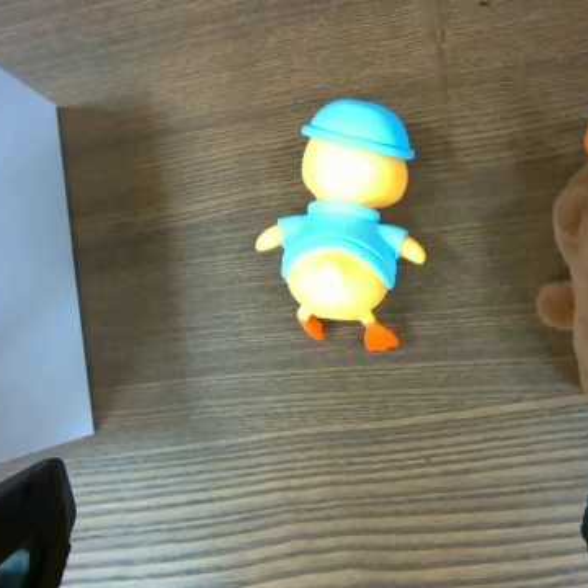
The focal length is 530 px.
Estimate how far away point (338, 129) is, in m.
0.238
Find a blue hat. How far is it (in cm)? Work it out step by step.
Location: (355, 123)
Opposite edges: (317, 114), (406, 135)
Size in the image = sqrt((406 - 317)^2 + (135 - 114)^2) = 91 px
True size: about 4.2 cm
Depth = focal length * true size / size in the image = 530 * 4.2 / 91 = 24.5 cm
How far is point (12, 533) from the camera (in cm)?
7.7
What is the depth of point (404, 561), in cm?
26.1
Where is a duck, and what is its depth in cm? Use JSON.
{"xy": [345, 250], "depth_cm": 22.8}
